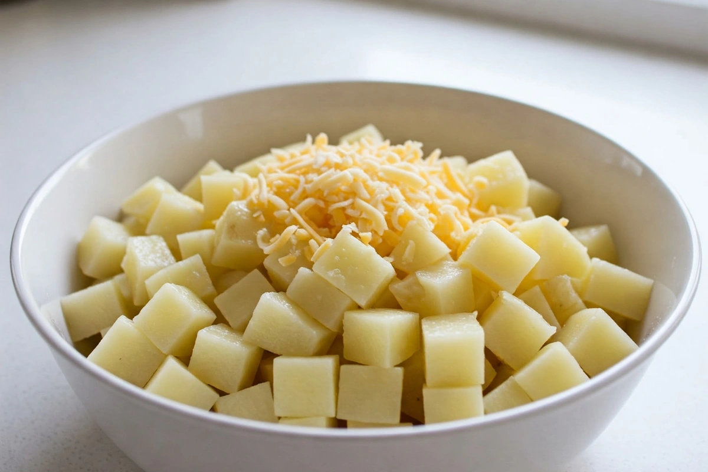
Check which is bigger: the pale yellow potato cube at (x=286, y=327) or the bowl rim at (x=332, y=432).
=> Looking at the pale yellow potato cube at (x=286, y=327) and the bowl rim at (x=332, y=432), the one that is larger in reality is the bowl rim.
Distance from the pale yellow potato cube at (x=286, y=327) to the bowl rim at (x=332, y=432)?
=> Measured in 3D, the distance from the bowl rim at (x=332, y=432) to the pale yellow potato cube at (x=286, y=327) is 7.9 cm.
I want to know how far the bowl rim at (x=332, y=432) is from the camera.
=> The camera is separated from the bowl rim at (x=332, y=432) by 33.4 cm.
